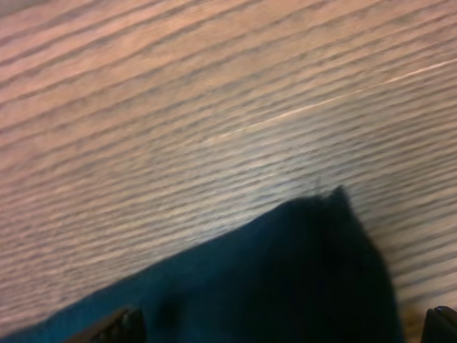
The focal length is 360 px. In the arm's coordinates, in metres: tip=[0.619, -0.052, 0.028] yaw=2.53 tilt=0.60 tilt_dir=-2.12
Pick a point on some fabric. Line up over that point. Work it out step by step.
Fabric: at (268, 305)
Where the gripper would land: (286, 310)
Error right in the picture ≈ -0.006 m
Error up in the picture ≈ 0.002 m
Picture right, in the arm's axes = (cos(yaw), sin(yaw)) = (cos(2.53), sin(2.53)) = (-0.819, 0.574)
Picture up, in the arm's axes = (-sin(yaw), cos(yaw)) = (-0.574, -0.819)
Move = error right × picture right + error up × picture up = -0.006 × (-0.819, 0.574) + 0.002 × (-0.574, -0.819) = (0.004, -0.005) m
Goal = tip + move = (0.619, -0.052) + (0.004, -0.005) = (0.623, -0.057) m
Distance to move = √(0.004² + (-0.005)²) = 0.006 m
Already lined up (within 0.02 m)? 0.006 < 0.02, so yes
